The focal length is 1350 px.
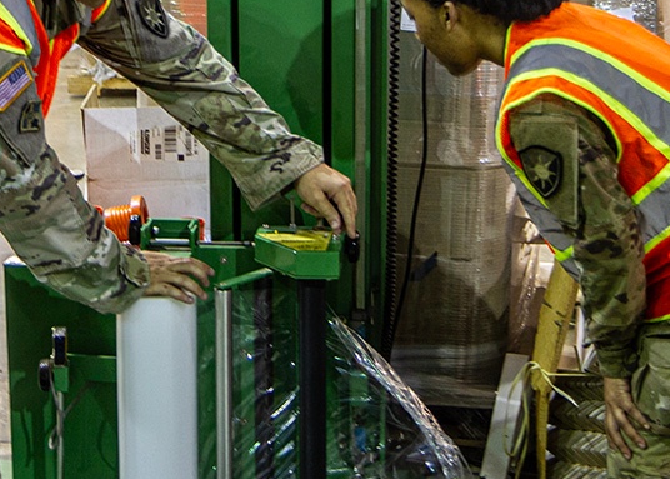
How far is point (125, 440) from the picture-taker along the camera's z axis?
2.92 m

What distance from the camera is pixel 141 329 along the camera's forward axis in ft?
9.18

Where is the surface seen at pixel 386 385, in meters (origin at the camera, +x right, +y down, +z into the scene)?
(0.12, 0.33, 3.09)

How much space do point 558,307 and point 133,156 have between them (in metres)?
1.27

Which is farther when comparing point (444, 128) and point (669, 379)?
point (444, 128)

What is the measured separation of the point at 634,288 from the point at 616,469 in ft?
1.53

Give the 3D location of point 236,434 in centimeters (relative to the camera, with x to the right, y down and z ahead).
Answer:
(-22, 45, 308)

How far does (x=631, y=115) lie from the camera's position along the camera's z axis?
7.86 feet

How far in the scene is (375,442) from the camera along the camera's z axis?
3.16 meters

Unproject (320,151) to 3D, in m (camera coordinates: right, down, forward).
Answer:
(-0.03, -0.19, 2.99)

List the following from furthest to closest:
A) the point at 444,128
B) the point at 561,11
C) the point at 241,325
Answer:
1. the point at 444,128
2. the point at 241,325
3. the point at 561,11

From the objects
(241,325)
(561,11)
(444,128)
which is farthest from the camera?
(444,128)

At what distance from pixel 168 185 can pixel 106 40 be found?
1016 millimetres

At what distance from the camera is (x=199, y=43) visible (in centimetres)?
291

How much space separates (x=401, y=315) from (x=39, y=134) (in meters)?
1.70

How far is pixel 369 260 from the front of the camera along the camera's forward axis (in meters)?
3.38

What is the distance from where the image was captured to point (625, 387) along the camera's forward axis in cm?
264

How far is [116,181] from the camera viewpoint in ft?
12.7

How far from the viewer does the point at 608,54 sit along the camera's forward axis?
2.41m

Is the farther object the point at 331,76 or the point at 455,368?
the point at 455,368

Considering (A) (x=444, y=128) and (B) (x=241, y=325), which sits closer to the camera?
(B) (x=241, y=325)

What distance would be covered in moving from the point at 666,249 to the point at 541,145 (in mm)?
334

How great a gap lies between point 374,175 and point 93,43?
0.84 metres
